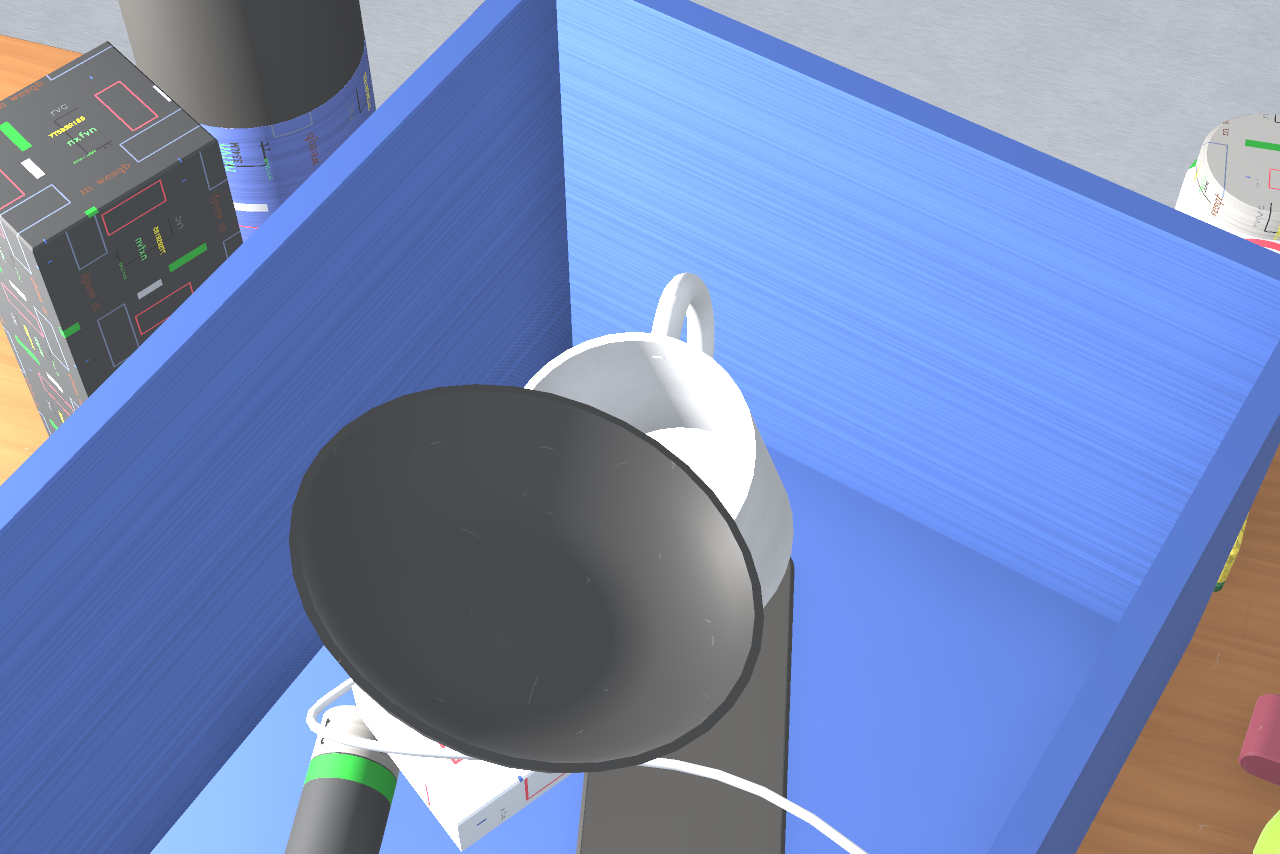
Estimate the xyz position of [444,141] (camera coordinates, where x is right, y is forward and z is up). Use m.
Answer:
(-0.068, 0.682, 0.099)

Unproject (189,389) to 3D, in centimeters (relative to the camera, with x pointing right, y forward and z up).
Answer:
(-14.0, 61.0, 1.2)

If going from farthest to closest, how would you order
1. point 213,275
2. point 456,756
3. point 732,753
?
point 732,753, point 456,756, point 213,275

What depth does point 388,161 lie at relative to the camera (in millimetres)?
655

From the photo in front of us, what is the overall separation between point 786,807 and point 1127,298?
0.208 m

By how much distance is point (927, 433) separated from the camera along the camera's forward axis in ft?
2.522

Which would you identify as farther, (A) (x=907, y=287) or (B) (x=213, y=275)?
(A) (x=907, y=287)

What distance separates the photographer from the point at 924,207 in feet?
2.220

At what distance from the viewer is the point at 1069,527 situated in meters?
0.761

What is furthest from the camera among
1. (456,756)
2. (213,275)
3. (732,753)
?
(732,753)

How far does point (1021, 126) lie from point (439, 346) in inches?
55.75

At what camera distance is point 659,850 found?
723mm

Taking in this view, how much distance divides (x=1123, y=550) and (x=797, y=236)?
174 mm

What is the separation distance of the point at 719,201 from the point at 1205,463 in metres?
0.200

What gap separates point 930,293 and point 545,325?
19.1 cm

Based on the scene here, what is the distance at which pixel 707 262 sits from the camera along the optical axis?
770 millimetres

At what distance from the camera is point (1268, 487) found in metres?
0.830

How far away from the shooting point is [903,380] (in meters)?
0.753

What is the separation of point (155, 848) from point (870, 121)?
372 millimetres

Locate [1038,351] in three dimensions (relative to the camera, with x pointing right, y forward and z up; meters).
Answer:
(0.141, 0.697, 0.027)

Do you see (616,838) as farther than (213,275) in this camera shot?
Yes

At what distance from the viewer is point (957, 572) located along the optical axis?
0.802 meters
